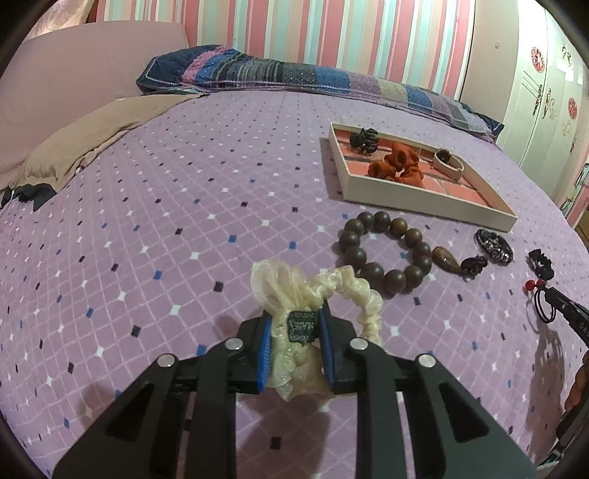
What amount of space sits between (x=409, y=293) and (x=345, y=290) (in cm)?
9.3

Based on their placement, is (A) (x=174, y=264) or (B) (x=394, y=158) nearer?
(A) (x=174, y=264)

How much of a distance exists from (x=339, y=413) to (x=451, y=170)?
46.5 centimetres

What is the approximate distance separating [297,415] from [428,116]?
1.354 metres

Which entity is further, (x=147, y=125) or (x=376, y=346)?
(x=147, y=125)

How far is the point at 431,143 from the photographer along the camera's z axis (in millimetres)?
543

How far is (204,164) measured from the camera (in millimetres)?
297

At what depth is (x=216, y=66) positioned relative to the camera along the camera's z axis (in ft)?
2.855

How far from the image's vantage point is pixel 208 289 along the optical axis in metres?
0.157

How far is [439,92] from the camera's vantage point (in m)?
1.297

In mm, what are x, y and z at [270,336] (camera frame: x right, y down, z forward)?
(-11, 40, 90)

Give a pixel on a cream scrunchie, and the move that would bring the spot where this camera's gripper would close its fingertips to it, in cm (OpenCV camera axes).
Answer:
[331,288], offset (1.9, -1.2, -2.0)

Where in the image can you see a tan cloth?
(91,136)

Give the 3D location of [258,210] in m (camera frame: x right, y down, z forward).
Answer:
(-0.037, -0.032, 0.228)

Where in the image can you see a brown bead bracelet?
[383, 254]

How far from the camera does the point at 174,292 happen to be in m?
0.150

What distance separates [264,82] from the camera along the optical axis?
2.866 feet

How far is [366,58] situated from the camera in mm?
1209

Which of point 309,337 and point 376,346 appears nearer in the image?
point 376,346

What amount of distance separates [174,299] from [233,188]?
152 millimetres
